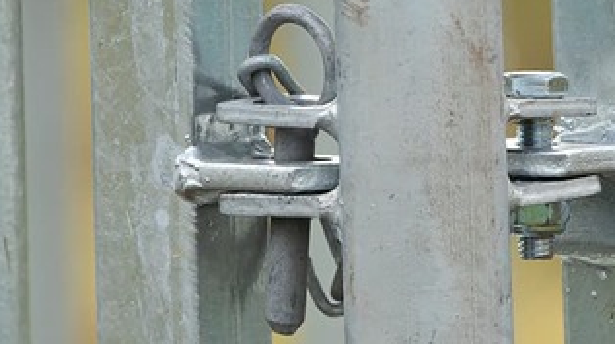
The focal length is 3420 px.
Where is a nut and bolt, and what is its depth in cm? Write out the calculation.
Pixel: (536, 138)
Opposite edges: (534, 72), (540, 259)
Span in the image = sqrt((540 - 534)^2 + (259 - 72)^2) = 187 px
Physical span: about 5.7 cm
Depth = focal length * physical span / span in the image = 3420 * 5.7 / 187 = 104.2 cm
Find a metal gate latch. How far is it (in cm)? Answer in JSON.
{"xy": [316, 179], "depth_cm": 103.3}
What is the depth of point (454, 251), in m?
0.991
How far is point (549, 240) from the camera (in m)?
1.059
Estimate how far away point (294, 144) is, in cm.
104.5
